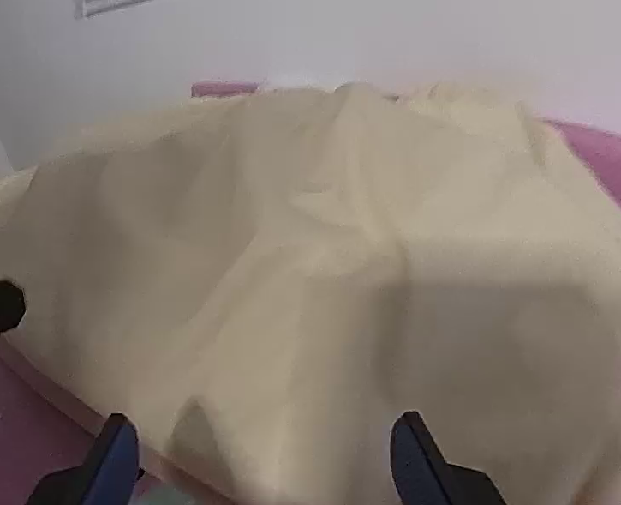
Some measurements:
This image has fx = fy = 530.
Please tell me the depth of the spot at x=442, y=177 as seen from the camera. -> 190 millimetres.
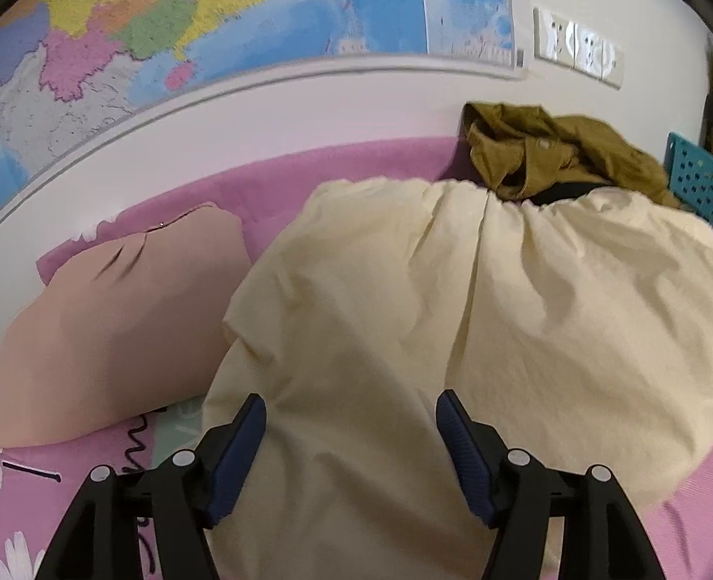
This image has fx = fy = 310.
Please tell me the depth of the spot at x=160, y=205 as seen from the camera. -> 302 millimetres.
